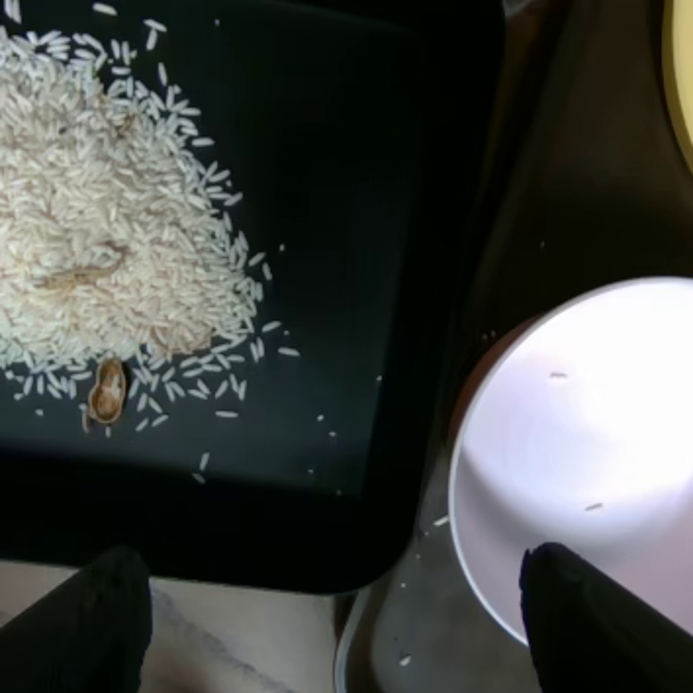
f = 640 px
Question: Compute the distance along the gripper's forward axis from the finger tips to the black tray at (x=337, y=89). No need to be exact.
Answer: approx. 15 centimetres

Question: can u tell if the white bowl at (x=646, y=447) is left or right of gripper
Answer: right

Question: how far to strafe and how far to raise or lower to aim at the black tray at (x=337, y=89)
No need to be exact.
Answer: 0 centimetres right and 6 centimetres up

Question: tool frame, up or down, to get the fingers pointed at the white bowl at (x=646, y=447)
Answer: down

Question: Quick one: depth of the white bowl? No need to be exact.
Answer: approx. 23 centimetres

